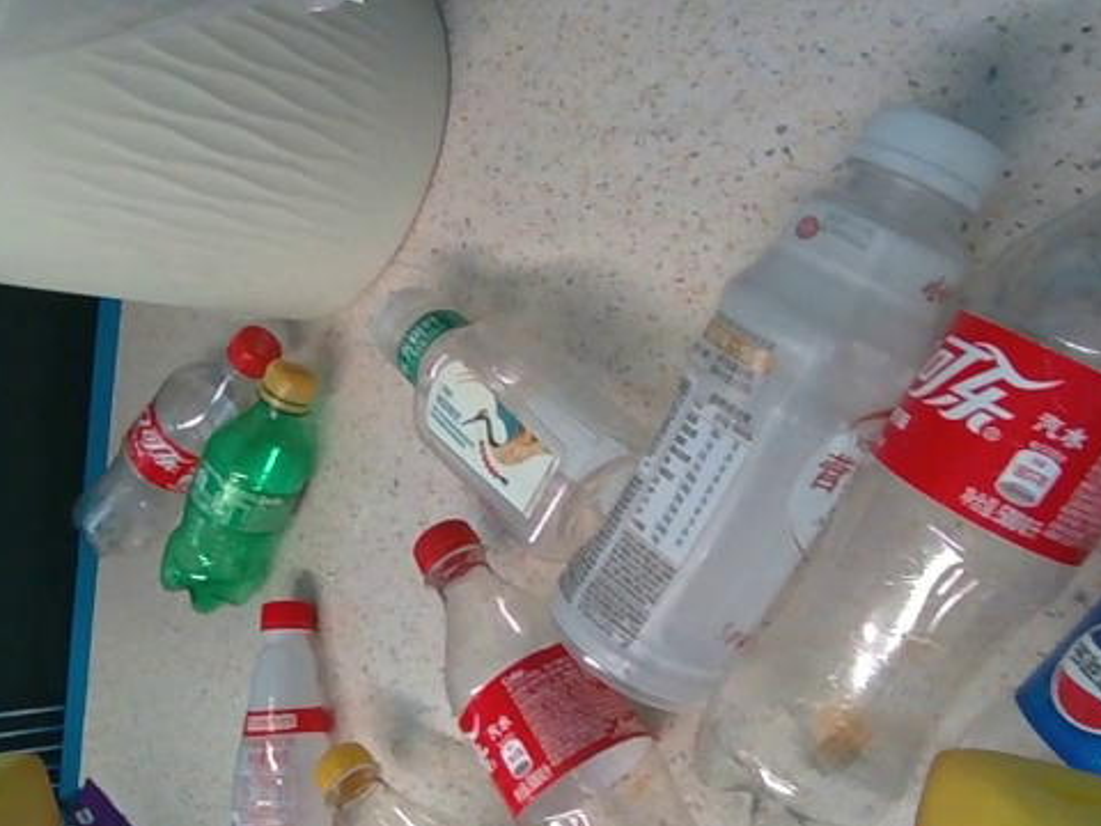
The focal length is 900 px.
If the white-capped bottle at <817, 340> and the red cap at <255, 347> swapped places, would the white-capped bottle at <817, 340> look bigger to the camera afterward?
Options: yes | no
no
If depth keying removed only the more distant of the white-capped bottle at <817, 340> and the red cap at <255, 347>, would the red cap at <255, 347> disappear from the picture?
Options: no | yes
yes
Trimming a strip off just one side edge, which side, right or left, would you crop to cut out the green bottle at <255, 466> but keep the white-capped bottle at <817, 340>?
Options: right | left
left
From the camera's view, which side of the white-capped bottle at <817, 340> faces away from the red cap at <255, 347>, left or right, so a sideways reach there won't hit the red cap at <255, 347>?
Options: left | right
right
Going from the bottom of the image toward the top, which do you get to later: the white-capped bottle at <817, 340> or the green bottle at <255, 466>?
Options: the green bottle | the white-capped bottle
the white-capped bottle
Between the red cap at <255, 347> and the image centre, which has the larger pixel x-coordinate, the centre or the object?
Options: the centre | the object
the centre
